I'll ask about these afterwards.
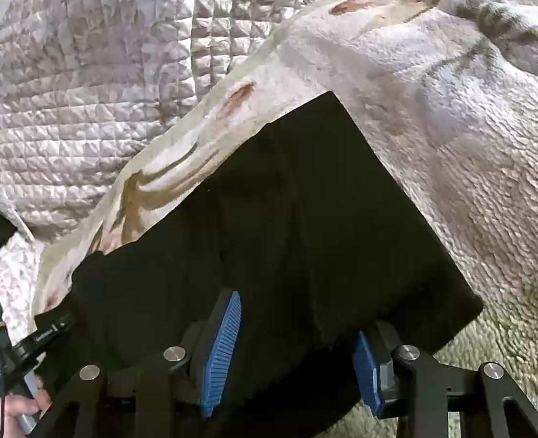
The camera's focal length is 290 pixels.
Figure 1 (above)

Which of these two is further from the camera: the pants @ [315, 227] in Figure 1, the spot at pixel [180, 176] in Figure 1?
the spot at pixel [180, 176] in Figure 1

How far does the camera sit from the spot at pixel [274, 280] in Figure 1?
14.1 cm

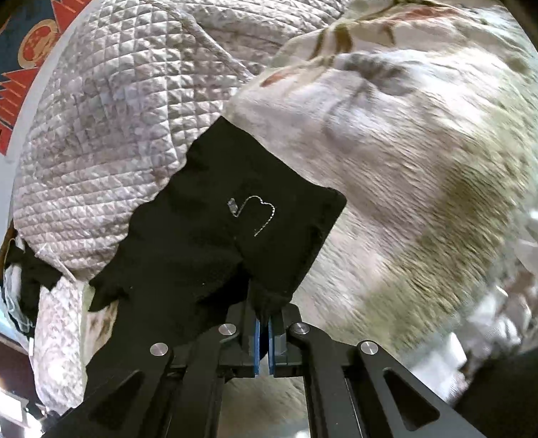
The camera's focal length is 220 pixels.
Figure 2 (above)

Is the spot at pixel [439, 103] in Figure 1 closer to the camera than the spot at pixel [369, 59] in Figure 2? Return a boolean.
true

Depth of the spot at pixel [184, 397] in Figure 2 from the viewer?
4.3 cm

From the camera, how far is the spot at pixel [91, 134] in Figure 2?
36.3 cm

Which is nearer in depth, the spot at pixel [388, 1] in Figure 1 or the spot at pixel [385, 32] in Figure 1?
the spot at pixel [385, 32] in Figure 1

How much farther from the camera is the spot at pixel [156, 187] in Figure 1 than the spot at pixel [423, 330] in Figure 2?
27.0 cm

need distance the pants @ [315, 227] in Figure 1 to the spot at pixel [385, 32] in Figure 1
19.5 cm

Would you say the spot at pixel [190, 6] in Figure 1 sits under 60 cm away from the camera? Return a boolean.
true

